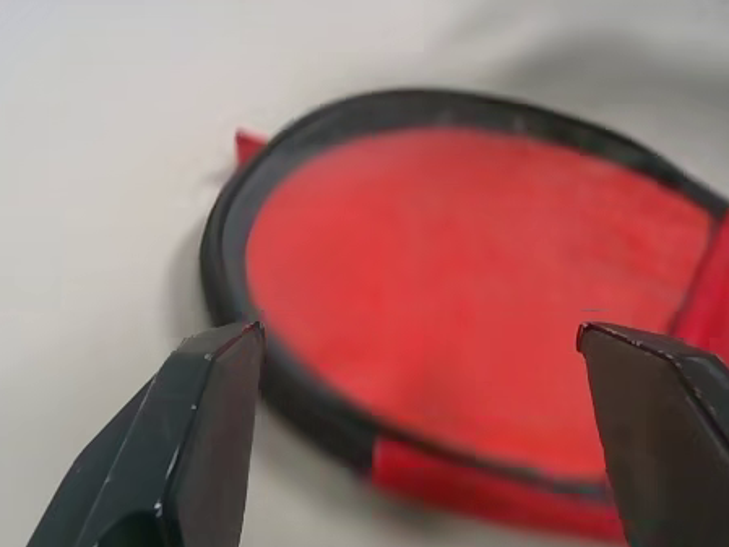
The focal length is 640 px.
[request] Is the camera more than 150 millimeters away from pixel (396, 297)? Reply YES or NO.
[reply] YES.
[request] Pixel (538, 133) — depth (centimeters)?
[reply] Roughly 27.9 centimeters.
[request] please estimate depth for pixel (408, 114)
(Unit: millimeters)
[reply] Roughly 276 millimeters.
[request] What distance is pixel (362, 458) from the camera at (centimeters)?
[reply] Roughly 15.8 centimeters.
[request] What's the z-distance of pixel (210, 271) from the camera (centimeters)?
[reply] Roughly 20.1 centimeters.
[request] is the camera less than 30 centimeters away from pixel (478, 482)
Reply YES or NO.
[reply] YES.
